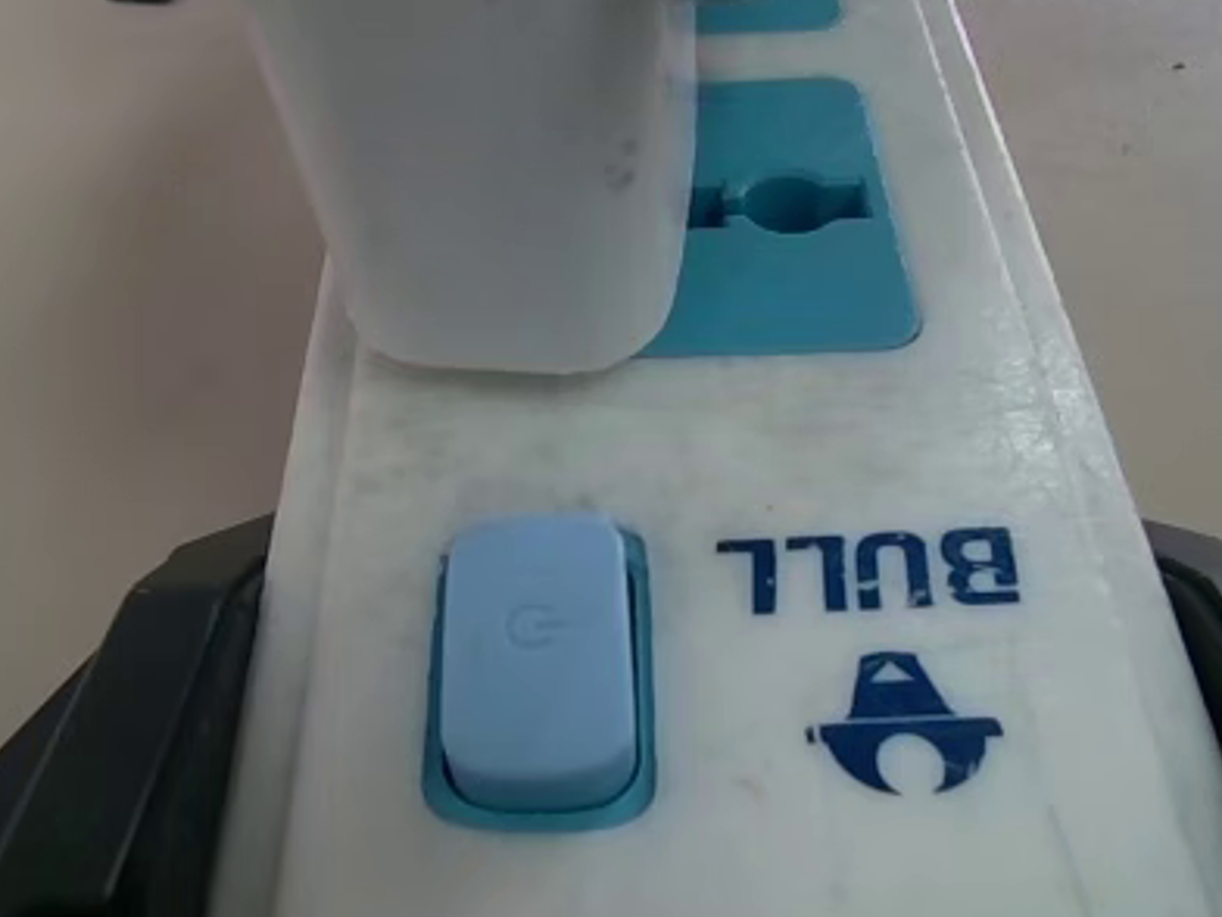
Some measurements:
the pale blue switch len: 1.8 centimetres
object width the pale blue switch: 1.1 centimetres
